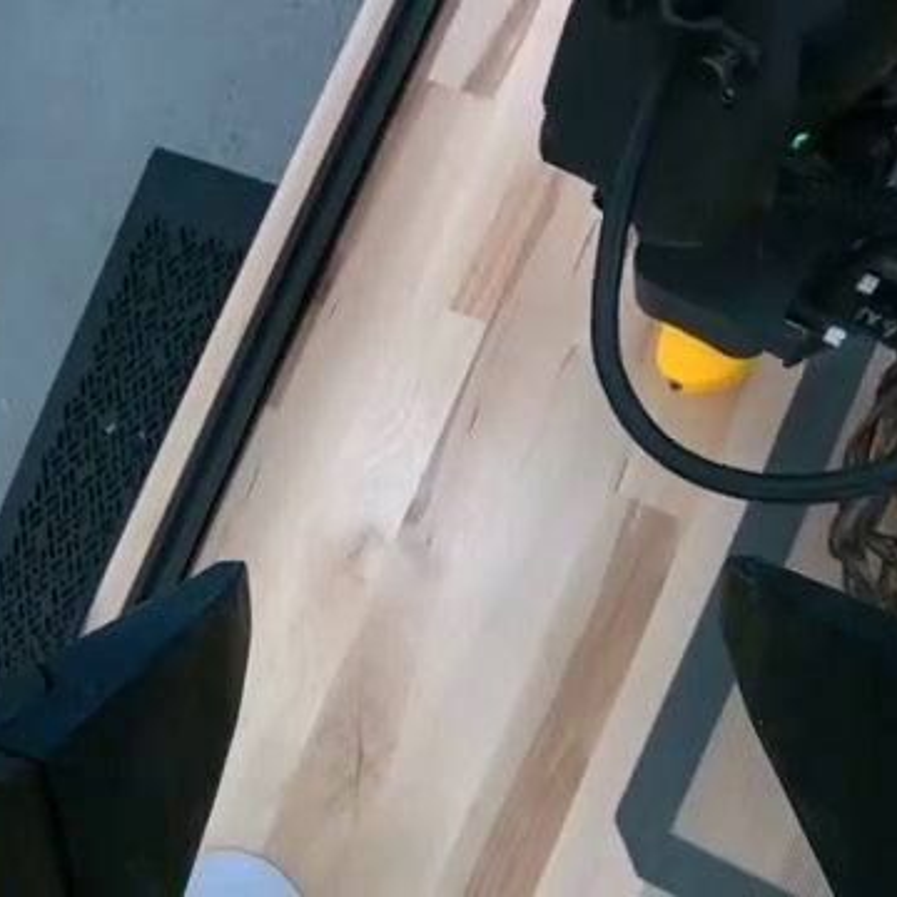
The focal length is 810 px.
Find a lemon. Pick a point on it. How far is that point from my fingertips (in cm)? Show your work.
Where the fingertips would meet: at (486, 598), depth ≈ 11.0 cm
Lemon: at (698, 370), depth ≈ 37.2 cm
Forward = object depth − fingertip depth = 37.2 − 11.0 = 26.2 cm
Right of the fingertips ≈ 12.2 cm
Down from the fingertips ≈ -5.9 cm
Straight-line distance = √(forward² + right² + down²) = √(26.2² + 12.2² + (-5.9)²) = 29.5 cm
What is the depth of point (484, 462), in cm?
41.7
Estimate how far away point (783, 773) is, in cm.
9.2
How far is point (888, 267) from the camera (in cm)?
26.3
